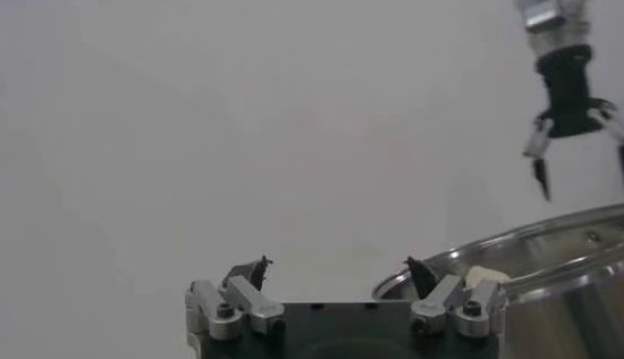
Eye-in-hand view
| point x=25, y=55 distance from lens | 636 mm. |
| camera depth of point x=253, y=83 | 694 mm. |
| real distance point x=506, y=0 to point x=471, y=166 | 390 mm. |
